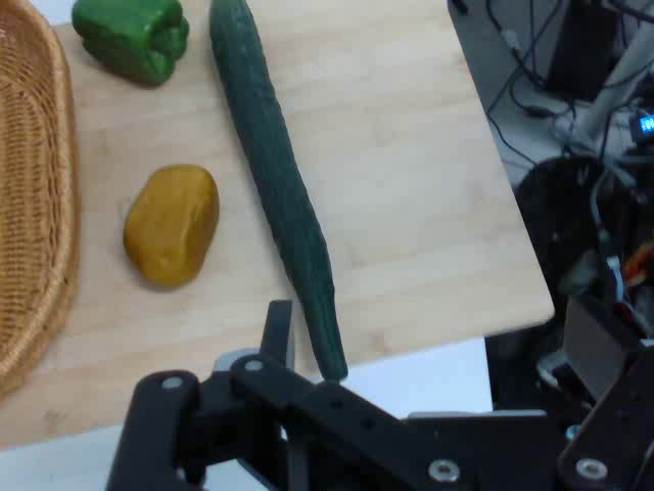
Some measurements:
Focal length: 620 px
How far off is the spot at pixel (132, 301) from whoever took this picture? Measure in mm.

472 mm

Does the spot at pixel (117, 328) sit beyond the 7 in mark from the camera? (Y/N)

Y

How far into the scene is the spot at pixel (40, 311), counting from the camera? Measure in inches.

15.4 in

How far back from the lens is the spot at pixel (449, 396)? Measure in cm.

44.3 cm

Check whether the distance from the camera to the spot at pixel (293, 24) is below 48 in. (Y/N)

Y

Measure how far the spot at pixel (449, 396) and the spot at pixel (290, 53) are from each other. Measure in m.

0.320 m

